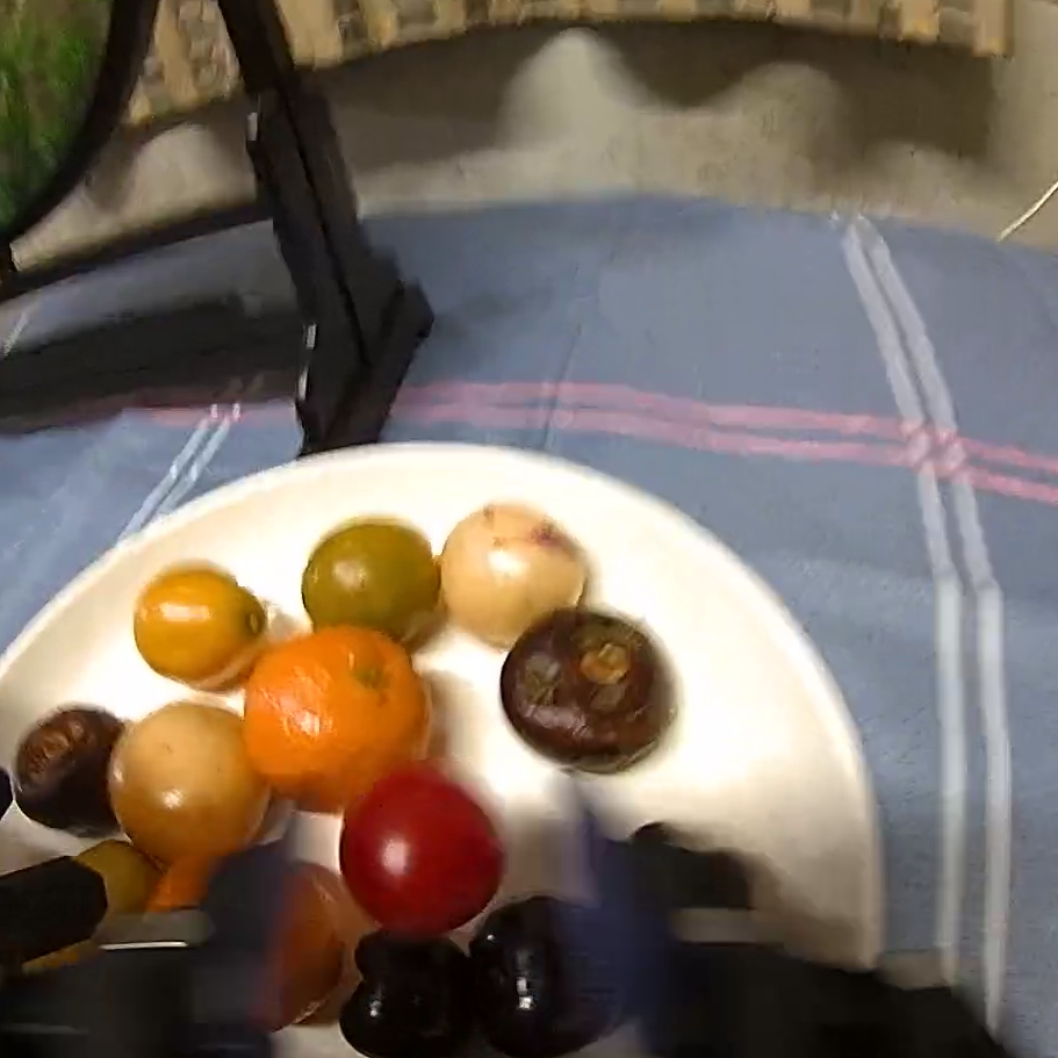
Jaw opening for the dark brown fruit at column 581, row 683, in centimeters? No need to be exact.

4 cm

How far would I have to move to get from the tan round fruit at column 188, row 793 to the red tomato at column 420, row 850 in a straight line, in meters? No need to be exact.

0.07 m

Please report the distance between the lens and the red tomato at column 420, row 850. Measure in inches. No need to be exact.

5 in

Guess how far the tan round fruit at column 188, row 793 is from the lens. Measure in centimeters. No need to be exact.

16 cm

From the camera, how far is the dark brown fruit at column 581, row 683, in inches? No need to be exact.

7 in

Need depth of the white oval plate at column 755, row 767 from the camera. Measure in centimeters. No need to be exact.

15 cm

